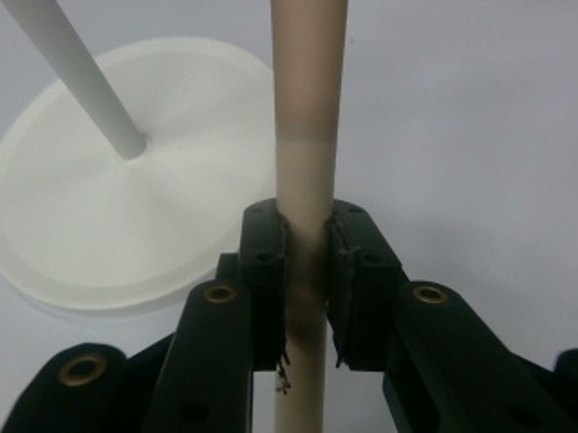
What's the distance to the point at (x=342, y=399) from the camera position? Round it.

Maybe 0.18 m.

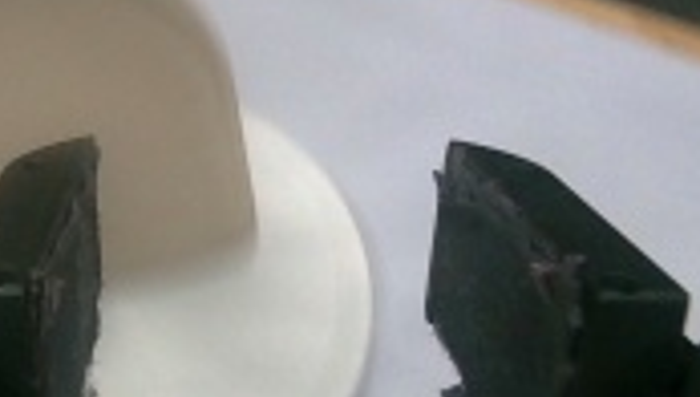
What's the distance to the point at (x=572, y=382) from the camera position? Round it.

Maybe 0.08 m.

